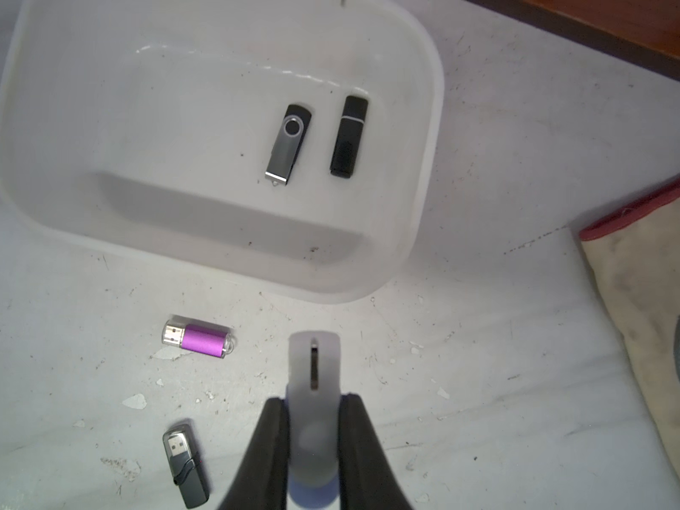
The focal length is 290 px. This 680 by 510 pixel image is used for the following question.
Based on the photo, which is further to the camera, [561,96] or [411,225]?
[561,96]

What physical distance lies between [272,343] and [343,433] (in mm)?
145

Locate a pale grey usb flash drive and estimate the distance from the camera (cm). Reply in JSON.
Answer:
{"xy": [314, 371], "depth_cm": 8.9}

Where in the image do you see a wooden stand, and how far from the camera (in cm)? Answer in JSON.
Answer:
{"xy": [613, 27], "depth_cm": 22.8}

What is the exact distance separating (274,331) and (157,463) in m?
0.128

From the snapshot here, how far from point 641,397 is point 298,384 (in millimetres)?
286

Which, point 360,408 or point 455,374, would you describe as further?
point 455,374

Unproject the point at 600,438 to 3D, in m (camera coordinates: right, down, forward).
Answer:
(0.191, 0.126, 0.235)

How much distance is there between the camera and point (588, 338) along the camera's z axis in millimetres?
236

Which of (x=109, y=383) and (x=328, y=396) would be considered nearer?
(x=328, y=396)

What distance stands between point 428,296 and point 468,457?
11.5cm

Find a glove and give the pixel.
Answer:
[658, 310]

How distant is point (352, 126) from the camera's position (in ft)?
0.698

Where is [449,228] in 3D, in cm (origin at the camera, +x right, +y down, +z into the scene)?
(8.2, -1.9, 22.9)

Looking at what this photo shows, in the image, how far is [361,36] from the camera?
0.595 feet

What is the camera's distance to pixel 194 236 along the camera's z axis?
8.23 inches

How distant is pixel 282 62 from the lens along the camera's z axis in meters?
0.215

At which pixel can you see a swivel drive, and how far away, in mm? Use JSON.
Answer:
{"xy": [287, 146], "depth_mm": 209}

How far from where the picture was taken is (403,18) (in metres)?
0.164

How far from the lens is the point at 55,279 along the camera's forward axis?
20.0cm

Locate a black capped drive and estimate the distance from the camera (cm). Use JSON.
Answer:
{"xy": [349, 136], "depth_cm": 21.3}

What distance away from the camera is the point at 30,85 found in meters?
0.164
